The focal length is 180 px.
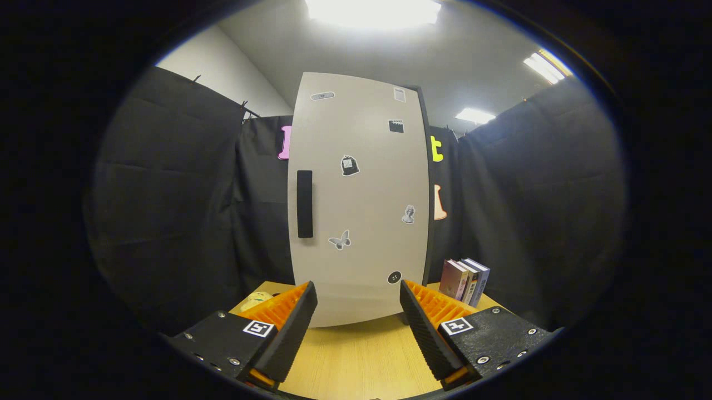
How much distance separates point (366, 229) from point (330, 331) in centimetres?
46.6

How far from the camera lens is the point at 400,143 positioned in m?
0.39

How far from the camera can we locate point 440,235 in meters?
1.31

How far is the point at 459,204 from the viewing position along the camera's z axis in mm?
1411

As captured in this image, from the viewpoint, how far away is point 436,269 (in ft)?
4.08

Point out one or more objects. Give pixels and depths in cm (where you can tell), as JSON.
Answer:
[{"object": "wooden table", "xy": [361, 361]}, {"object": "black vertical handle", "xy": [304, 204], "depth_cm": 30.7}, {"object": "tall pale cabinet", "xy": [359, 200], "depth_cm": 35.7}]

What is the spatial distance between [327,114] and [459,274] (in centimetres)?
70.4

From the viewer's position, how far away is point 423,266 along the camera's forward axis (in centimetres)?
43.0

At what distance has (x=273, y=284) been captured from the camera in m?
0.80

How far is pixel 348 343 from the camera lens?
0.42 metres

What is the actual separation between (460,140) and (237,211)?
79.84 inches

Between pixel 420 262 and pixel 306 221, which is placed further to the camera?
pixel 420 262

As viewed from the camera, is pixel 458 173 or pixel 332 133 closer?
pixel 332 133

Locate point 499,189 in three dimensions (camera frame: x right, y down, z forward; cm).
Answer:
(98.5, -14.8, 101.5)

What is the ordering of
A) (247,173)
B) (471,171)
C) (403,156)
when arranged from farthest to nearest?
(471,171) > (247,173) > (403,156)

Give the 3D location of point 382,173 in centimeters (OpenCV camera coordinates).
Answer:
(4.7, -8.3, 37.7)

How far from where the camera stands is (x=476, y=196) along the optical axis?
125.9 cm

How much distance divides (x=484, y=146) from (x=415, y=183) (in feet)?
4.18
